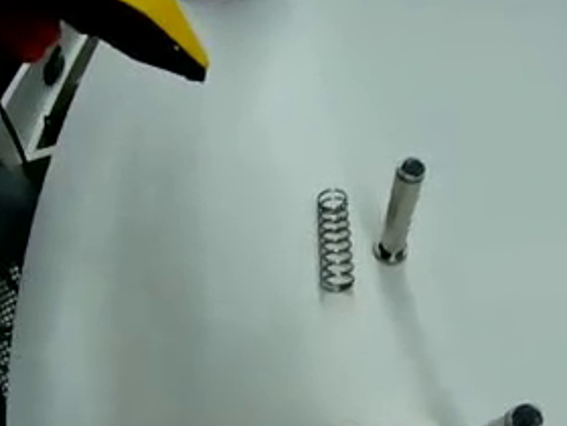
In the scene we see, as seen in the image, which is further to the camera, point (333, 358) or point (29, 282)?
point (29, 282)

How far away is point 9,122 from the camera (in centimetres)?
27.0

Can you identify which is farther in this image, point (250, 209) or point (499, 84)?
point (499, 84)

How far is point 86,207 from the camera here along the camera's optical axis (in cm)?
23.3

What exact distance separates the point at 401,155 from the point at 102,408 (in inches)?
8.20

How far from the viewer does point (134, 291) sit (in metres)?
0.196

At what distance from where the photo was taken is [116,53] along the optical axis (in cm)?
34.8

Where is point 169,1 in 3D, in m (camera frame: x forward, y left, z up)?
(0.139, 0.044, 0.077)

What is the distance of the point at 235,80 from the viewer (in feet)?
0.992

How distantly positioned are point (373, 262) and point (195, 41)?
0.415 ft

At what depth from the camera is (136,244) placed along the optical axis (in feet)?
0.702

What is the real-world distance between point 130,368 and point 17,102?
382 millimetres

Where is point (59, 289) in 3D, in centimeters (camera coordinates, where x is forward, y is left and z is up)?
(19.9, 11.8, -3.7)

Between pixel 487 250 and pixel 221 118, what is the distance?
0.181 meters

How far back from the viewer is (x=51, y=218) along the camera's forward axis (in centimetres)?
23.0

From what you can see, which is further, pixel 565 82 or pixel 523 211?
pixel 565 82

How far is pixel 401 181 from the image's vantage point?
15.7 centimetres

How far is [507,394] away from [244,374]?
11.3 centimetres

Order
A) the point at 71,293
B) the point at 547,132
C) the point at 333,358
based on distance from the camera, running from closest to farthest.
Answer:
the point at 333,358
the point at 71,293
the point at 547,132

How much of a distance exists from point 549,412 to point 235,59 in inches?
12.34

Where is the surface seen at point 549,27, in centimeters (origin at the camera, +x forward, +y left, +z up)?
(37.2, -28.4, 21.3)

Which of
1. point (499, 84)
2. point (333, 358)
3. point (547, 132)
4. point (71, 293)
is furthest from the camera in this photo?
point (499, 84)

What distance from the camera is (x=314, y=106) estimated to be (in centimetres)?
27.7
